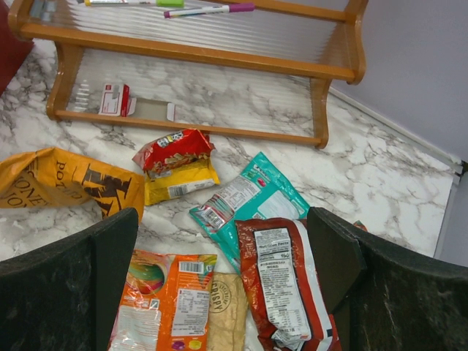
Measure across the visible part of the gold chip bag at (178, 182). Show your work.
Real span ≈ 4.2 cm
Endpoints: (175, 169), (182, 194)
Apparent span = √((182 − 175)² + (194 − 169)²) = 26 px
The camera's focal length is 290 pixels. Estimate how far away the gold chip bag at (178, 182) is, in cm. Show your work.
Distance from the camera = focal length × real span / apparent span = 290 × 4.2 / 26 = 46.8 cm
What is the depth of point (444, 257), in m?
0.517
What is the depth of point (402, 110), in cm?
59.5
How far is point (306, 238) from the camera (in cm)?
43.6
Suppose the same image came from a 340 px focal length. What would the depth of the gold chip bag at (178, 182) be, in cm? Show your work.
Distance from the camera = focal length × real span / apparent span = 340 × 4.2 / 26 = 54.9 cm
